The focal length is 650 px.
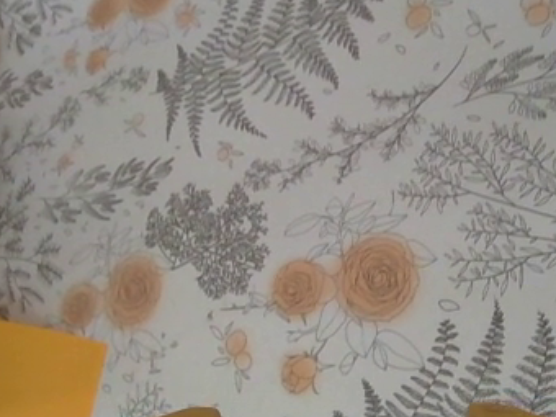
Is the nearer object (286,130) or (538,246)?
(538,246)

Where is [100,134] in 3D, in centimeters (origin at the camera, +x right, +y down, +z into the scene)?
(-11.0, -4.6, 41.4)

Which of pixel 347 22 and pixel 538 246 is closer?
pixel 538 246

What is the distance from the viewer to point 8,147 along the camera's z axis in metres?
0.462

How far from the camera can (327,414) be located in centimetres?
28.5

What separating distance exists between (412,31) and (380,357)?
156 mm

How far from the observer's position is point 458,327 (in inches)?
10.34

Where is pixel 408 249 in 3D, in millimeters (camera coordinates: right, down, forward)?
(58, 18, 284)

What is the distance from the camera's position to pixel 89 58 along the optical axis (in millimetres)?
440

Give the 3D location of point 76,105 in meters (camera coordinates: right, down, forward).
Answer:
(-0.131, -0.067, 0.434)

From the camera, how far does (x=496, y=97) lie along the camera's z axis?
0.913ft

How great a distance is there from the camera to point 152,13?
41.7cm

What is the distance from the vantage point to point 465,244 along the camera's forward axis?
0.885 ft

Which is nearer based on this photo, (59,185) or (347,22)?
(347,22)

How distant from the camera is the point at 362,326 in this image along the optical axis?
0.286 metres

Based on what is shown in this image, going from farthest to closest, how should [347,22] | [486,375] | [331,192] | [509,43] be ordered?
[347,22], [331,192], [509,43], [486,375]

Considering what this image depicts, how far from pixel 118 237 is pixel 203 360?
0.097m

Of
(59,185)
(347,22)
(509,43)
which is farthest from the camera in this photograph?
(59,185)

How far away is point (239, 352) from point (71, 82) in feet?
0.759

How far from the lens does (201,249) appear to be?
0.347m

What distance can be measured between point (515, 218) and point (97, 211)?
0.814 ft

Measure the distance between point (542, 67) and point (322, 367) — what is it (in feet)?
0.539

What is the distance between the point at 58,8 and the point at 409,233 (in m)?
0.324
